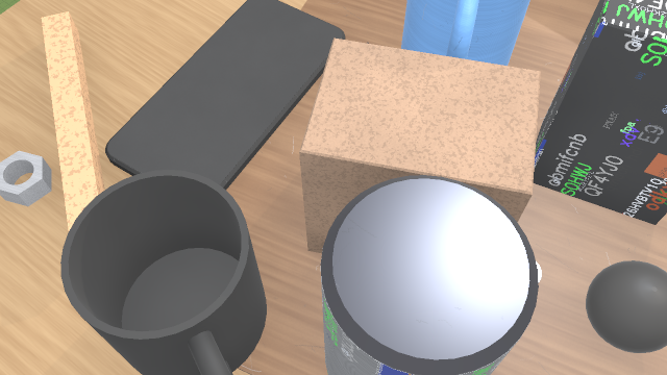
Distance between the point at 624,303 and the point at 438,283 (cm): 12.0
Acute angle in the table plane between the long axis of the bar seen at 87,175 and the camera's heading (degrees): 18
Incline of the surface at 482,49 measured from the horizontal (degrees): 90
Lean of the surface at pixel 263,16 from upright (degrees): 90
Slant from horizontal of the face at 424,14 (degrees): 90
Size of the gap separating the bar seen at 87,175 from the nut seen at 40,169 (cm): 1.0
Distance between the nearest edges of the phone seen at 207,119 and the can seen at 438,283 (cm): 9.2
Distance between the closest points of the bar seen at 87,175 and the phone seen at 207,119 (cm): 0.5
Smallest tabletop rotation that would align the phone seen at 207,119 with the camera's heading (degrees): 32
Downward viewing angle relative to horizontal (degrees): 59
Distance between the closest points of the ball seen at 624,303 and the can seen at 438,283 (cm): 5.2
